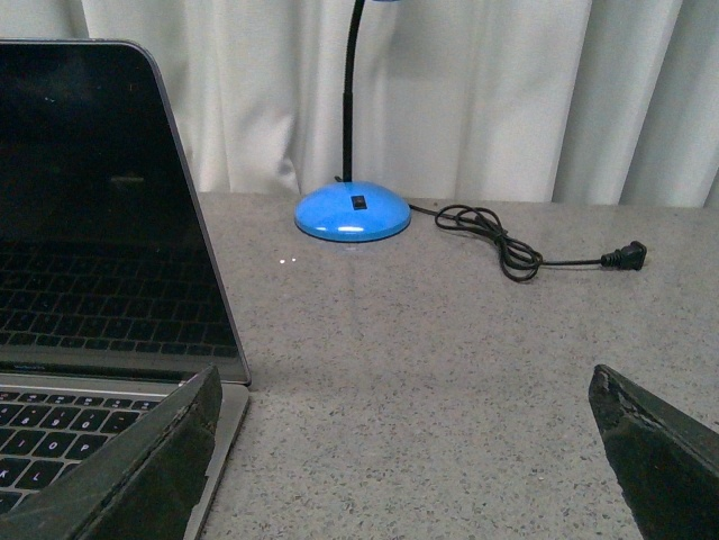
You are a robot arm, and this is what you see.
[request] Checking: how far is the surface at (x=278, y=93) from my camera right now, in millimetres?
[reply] 562 mm
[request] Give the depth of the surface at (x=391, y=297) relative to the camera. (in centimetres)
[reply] 41.5 cm
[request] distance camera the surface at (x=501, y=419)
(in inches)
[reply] 11.6 in
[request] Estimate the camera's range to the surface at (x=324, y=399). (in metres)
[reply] 0.308 m
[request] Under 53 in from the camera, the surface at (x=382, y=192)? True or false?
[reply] true
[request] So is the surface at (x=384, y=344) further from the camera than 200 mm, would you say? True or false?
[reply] true
